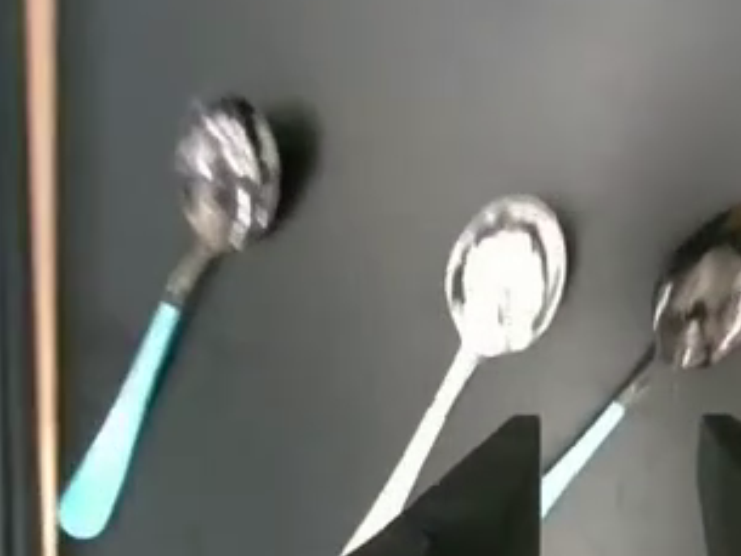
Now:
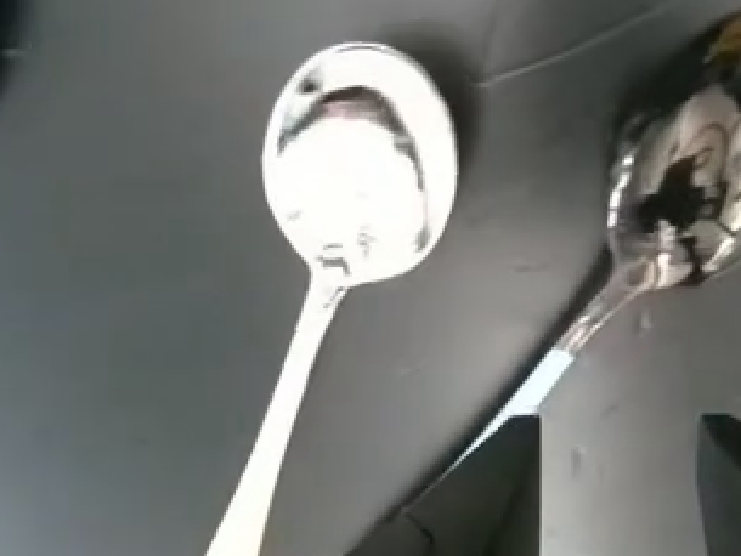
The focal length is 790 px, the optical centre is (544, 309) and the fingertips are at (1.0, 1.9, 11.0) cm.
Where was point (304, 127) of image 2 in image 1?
[476, 246]
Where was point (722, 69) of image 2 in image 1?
[732, 237]
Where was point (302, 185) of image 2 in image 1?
[473, 281]
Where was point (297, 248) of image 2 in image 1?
[457, 326]
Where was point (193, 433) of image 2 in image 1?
[360, 448]
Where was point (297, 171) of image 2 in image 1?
[472, 272]
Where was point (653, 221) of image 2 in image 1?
[682, 326]
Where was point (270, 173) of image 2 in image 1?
[451, 274]
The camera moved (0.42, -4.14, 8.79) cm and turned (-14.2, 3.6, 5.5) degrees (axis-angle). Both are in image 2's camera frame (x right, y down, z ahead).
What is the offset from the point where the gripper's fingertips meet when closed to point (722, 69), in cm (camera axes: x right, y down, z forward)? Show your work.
In image 1: (732, 237)
Lens distortion: small
With the camera's turn undone = (732, 237) rotated by (14.2, -3.6, -5.5) degrees = (672, 17)
Disparity in y = 17 - 69 = -52 px
Pixels from centre = 17 - 309 = -292 px
Depth = (focal length * move down - pixels from centre * move ahead) / disparity = (790 * (-4.14) - (-292) * 8.79) / (-52) = (-3270.6 - (-2566.68)) / (-52) = -703.92 / (-52) = 13.5 cm
Right of the camera = (x - centre x) * depth / focal length = (722 - 544) * 13.5 / 790 = 3.0 cm
Down from the camera = (y - centre y) * depth / focal length = (69 - 309) * 13.5 / 790 = -4.1 cm
Offset = (right, down, depth) - fingertips = (3.0, -4.1, 13.5) - (1.0, 1.9, 11.0) = (2.0, -6.0, 2.5) cm
If I closed now, would that point be between the fingertips? no
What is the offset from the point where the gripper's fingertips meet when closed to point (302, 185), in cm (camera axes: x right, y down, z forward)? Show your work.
In image 1: (473, 281)
Lens distortion: small
With the camera's turn undone = (473, 281) rotated by (14.2, -3.6, -5.5) degrees = (406, 88)
Disparity in x = 406 - 302 = 104 px
Pixels from centre = 406 - 544 = -138 px
Depth = (focal length * move right - pixels from centre * move ahead) / disparity = (790 * 0.42 - (-138) * 8.79) / 104 = (331.8 - (-1213.02)) / 104 = 1544.82 / 104 = 14.9 cm
Right of the camera = (x - centre x) * depth / focal length = (302 - 544) * 14.9 / 790 = -4.6 cm
Down from the camera = (y - centre y) * depth / focal length = (185 - 309) * 14.9 / 790 = -2.3 cm
Offset = (right, down, depth) - fingertips = (-4.6, -2.3, 14.9) - (1.0, 1.9, 11.0) = (-5.6, -4.2, 3.9) cm
If I closed now, would that point be between the fingertips? no
